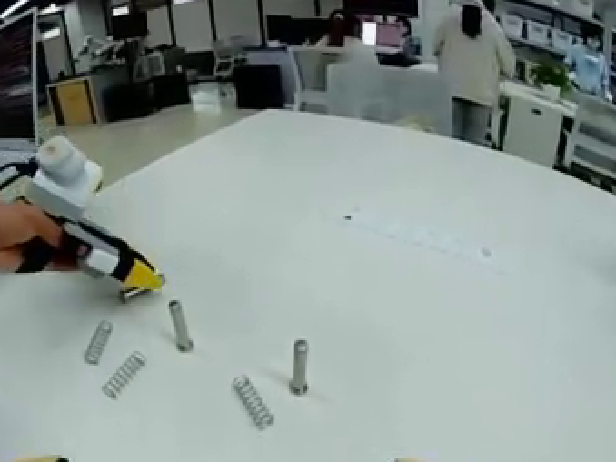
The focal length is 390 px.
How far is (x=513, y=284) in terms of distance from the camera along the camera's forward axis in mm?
469

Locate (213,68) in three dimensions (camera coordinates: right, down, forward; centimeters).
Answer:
(-123.1, -240.1, 513.5)

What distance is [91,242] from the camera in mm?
347

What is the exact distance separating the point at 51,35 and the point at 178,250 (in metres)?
6.443

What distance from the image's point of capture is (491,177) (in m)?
0.799

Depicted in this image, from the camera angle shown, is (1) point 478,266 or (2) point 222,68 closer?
(1) point 478,266

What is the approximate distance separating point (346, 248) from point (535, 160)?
2.599m

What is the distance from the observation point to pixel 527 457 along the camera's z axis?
258 millimetres

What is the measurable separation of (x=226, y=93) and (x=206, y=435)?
5.243m

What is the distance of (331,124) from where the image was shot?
3.555 feet

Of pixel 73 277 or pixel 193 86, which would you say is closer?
pixel 73 277

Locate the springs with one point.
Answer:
(253,401)

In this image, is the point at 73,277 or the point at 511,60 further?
the point at 511,60

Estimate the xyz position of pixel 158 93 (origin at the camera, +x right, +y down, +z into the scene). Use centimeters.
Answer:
(-191.0, -195.0, 476.7)

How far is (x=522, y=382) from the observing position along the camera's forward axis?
1.083 ft

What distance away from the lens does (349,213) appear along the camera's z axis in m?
0.610

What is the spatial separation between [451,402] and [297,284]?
0.223m

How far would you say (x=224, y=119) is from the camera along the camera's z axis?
13.865ft
